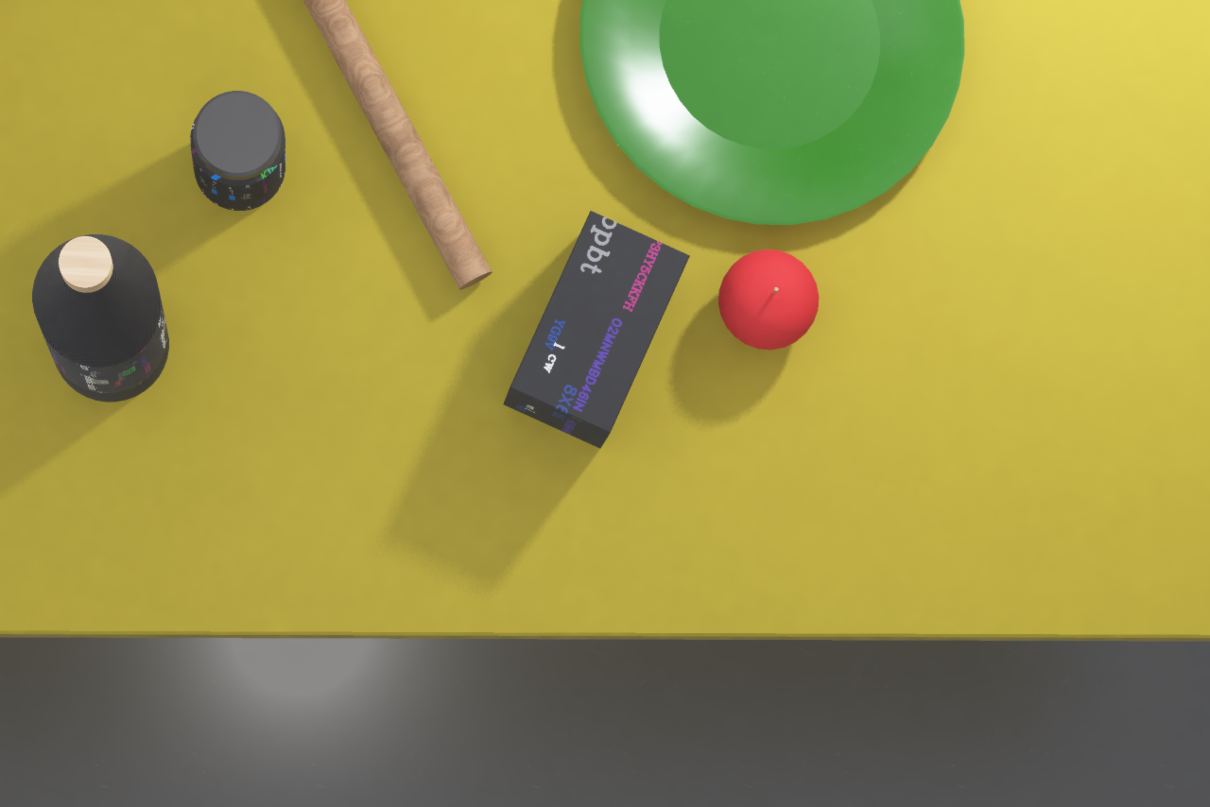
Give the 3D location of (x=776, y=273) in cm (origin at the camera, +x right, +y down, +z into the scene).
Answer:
(11.1, -8.4, 242.0)

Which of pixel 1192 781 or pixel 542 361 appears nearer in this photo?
pixel 542 361

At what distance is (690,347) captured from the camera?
246.9 cm

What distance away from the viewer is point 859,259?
248.7cm

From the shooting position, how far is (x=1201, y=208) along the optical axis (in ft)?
8.24

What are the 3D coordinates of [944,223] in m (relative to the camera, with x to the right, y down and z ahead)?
(0.227, -0.120, 2.495)

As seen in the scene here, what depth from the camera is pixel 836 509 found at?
96.91 inches

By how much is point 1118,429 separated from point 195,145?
64.0 centimetres

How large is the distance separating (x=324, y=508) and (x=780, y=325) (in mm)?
319

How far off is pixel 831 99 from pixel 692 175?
0.11m

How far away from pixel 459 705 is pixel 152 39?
0.86m

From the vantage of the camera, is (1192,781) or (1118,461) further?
(1192,781)

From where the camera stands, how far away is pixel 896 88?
2496 mm

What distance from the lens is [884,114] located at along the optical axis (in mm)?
2493

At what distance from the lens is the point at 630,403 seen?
246.0cm

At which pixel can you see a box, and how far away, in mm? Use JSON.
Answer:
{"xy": [596, 330], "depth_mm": 2388}

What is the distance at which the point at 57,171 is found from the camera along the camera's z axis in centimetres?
245.1
